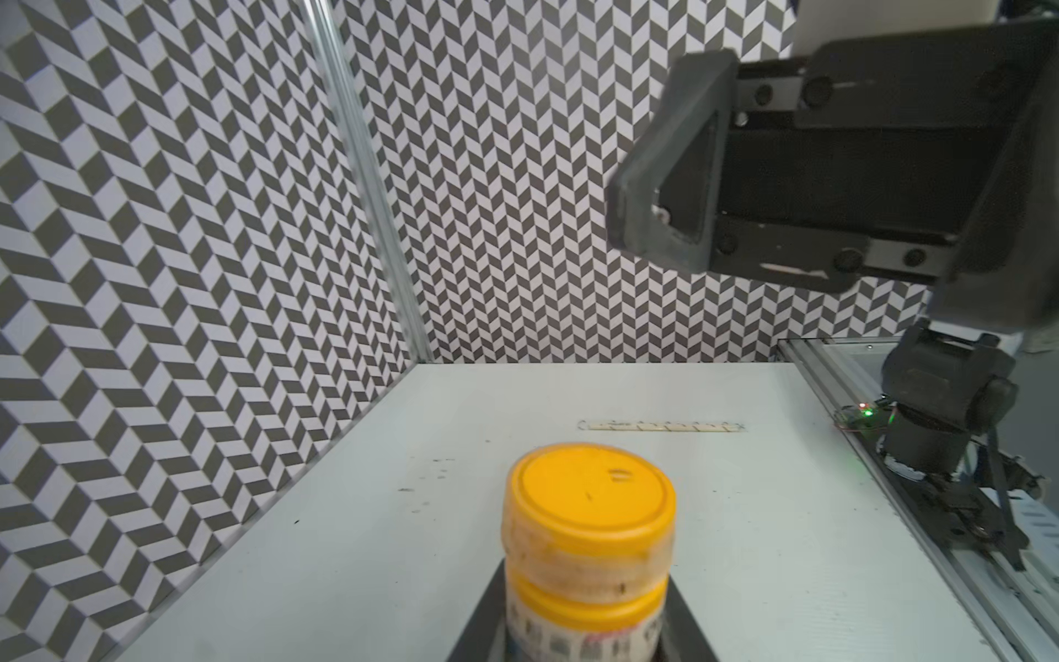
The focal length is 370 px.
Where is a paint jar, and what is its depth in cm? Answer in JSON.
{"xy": [590, 502], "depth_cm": 7.0}
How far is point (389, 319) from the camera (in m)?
0.690
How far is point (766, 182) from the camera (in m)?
0.134
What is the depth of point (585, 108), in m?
0.546
